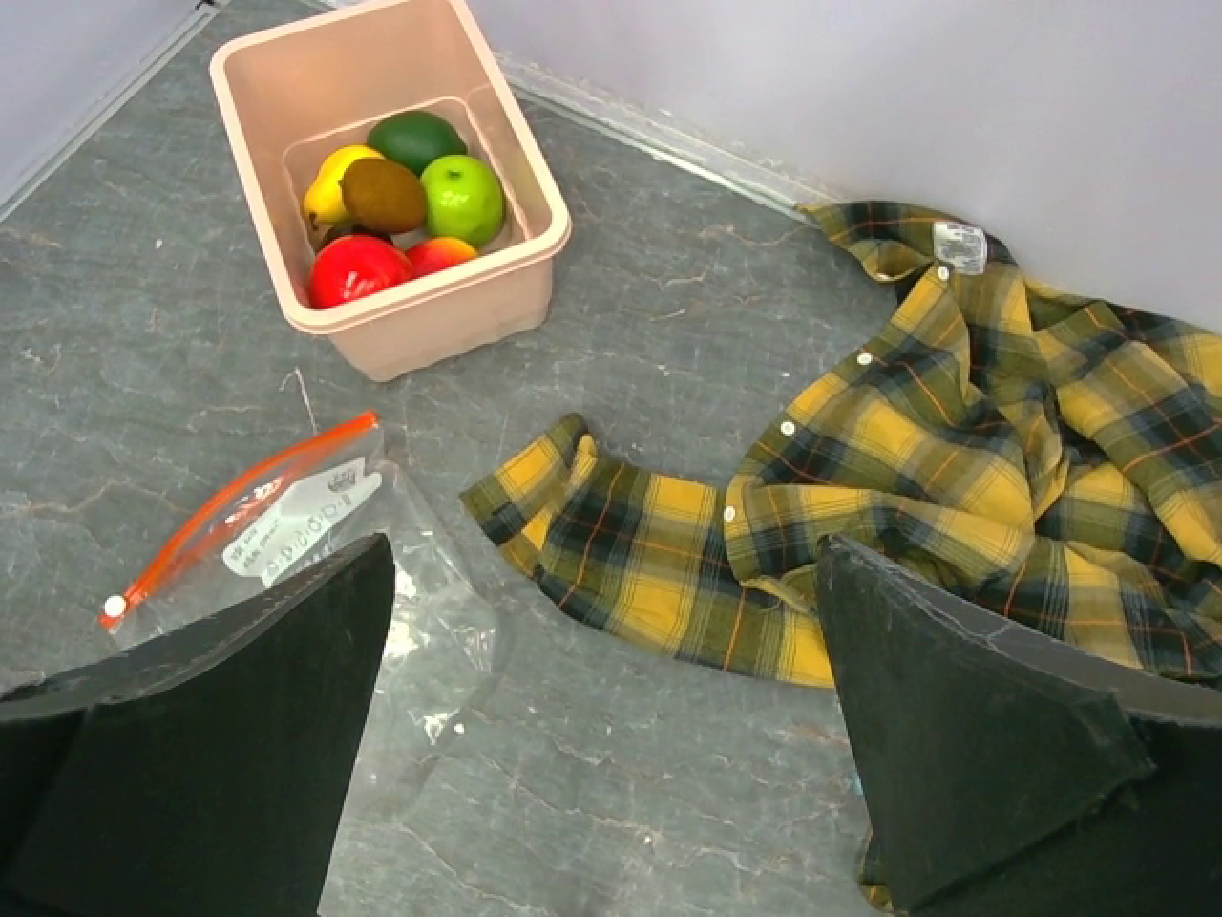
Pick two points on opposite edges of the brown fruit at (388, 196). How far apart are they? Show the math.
True span ≈ 6.8 cm
Endpoints: (343, 188), (427, 204)
Span in the image = √((427 − 343)² + (204 − 188)²) = 86 px
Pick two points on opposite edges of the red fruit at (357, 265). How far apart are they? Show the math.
True span ≈ 6.9 cm
Endpoints: (309, 281), (398, 252)
Span in the image = √((398 − 309)² + (281 − 252)²) = 94 px
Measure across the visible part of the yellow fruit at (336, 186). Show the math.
True span ≈ 8.4 cm
Endpoints: (313, 229), (360, 145)
Span in the image = √((360 − 313)² + (229 − 145)²) = 96 px
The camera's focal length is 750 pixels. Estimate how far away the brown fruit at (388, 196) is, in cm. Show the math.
Distance from the camera = focal length × true span / span in the image = 750 × 6.8 / 86 = 59.3 cm
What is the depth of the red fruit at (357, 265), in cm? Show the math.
Distance from the camera = focal length × true span / span in the image = 750 × 6.9 / 94 = 55.1 cm
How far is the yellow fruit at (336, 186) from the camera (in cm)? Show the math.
Distance from the camera = focal length × true span / span in the image = 750 × 8.4 / 96 = 65.6 cm
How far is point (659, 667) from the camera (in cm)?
57.2
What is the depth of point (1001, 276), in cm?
64.0
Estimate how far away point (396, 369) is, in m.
0.63
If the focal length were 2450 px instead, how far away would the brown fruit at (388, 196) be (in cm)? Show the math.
Distance from the camera = focal length × true span / span in the image = 2450 × 6.8 / 86 = 193.7 cm
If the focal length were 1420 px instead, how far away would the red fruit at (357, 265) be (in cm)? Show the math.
Distance from the camera = focal length × true span / span in the image = 1420 × 6.9 / 94 = 104.2 cm
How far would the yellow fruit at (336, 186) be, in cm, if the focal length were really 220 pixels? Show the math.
Distance from the camera = focal length × true span / span in the image = 220 × 8.4 / 96 = 19.2 cm
